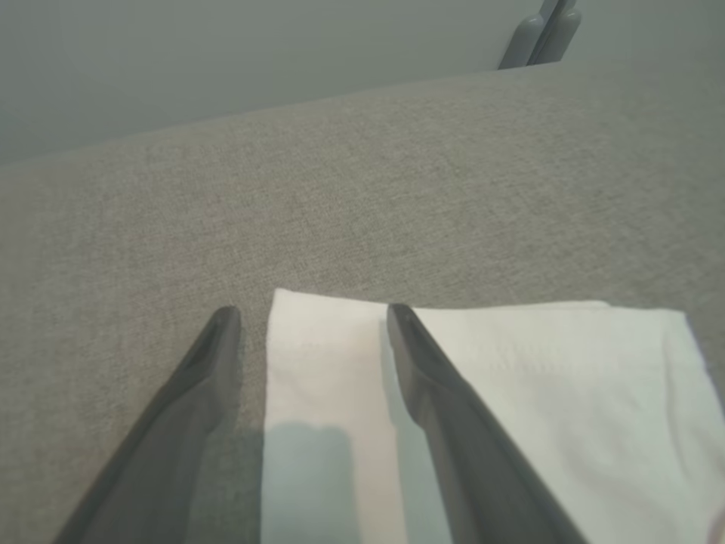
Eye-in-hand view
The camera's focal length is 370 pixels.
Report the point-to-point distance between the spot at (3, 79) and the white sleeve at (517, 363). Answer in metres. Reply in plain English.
They're about 0.510 meters apart.
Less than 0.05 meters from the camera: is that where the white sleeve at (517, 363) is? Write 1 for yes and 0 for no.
0
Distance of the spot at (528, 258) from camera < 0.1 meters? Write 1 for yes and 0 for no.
0
